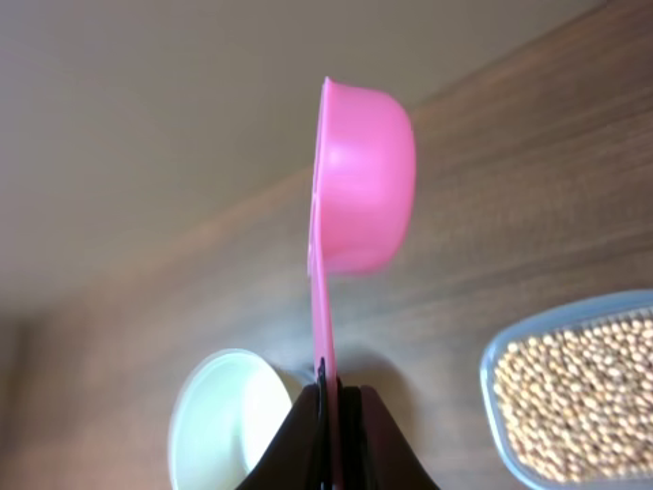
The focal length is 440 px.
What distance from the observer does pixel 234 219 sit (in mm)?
666

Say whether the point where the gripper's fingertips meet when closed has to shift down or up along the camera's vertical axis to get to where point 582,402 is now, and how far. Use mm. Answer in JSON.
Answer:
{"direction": "down", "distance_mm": 73}

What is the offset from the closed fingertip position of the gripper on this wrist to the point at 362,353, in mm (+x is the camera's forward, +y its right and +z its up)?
(377, 36, -81)

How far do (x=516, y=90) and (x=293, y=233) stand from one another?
0.311 meters

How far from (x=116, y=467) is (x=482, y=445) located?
0.564 metres

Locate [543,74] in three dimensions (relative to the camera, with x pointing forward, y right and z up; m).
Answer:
(0.435, 0.219, 0.172)

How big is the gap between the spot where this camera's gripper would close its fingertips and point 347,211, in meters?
0.050

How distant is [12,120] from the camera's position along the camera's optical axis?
471mm

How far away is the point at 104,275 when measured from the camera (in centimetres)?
84.7

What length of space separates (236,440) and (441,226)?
0.320 m

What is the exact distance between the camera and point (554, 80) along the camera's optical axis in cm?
42.6

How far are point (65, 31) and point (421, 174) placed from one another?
363mm

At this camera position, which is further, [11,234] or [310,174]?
[11,234]

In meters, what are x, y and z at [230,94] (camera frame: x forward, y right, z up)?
(0.473, -0.102, 0.161)

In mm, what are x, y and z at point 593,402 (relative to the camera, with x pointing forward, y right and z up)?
(291, 182, -107)

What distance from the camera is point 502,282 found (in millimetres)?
403

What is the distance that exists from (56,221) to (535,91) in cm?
65.9

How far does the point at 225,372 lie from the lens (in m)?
0.460

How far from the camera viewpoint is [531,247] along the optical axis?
1.300 ft

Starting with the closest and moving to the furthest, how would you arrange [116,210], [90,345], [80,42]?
1. [80,42]
2. [116,210]
3. [90,345]

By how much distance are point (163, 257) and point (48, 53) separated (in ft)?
1.309

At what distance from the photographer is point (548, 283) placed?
378 millimetres

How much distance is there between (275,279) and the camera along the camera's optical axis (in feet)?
1.902

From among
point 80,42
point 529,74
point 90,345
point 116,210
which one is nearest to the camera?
point 80,42

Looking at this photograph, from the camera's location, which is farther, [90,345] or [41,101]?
[90,345]

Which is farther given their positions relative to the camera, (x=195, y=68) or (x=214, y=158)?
(x=214, y=158)

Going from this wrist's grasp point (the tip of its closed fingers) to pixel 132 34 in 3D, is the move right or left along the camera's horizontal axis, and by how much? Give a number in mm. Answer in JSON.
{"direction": "left", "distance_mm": 175}
